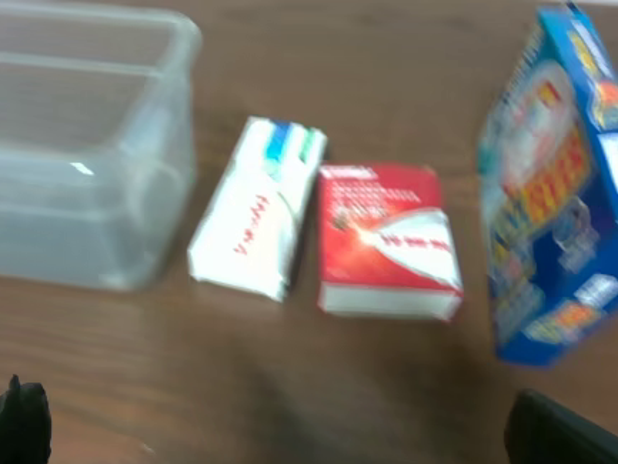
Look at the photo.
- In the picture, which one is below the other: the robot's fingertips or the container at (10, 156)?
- In the picture, the robot's fingertips are below the container at (10, 156).
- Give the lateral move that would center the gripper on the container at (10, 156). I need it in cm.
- Probably 10.9 cm to the left.
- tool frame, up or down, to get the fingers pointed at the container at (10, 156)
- It's up.
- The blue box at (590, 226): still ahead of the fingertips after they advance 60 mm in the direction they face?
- yes
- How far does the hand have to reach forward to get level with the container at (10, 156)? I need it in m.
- Something like 0.114 m.
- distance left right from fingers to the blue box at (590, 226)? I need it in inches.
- From here, 4.7 in to the right.
